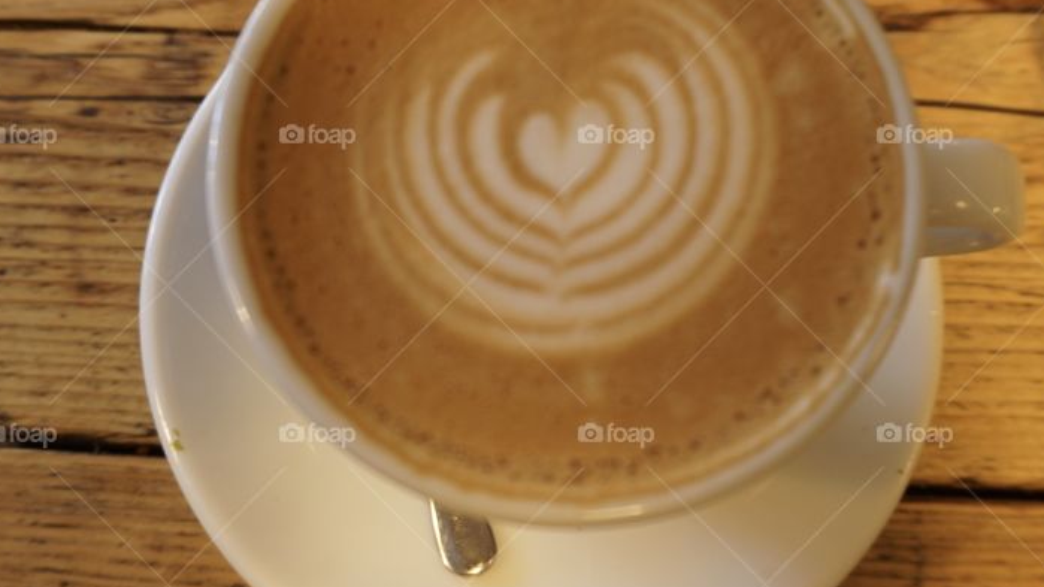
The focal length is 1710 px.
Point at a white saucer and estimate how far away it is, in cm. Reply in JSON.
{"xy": [535, 577], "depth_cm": 27.4}
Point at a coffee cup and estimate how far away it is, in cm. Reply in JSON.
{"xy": [578, 185], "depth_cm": 26.1}
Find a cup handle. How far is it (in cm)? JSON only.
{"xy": [970, 196], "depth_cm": 26.1}
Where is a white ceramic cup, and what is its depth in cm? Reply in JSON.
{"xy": [931, 185], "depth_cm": 26.2}
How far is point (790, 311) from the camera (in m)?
0.26
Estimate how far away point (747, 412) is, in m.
0.25
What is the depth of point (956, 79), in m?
0.32
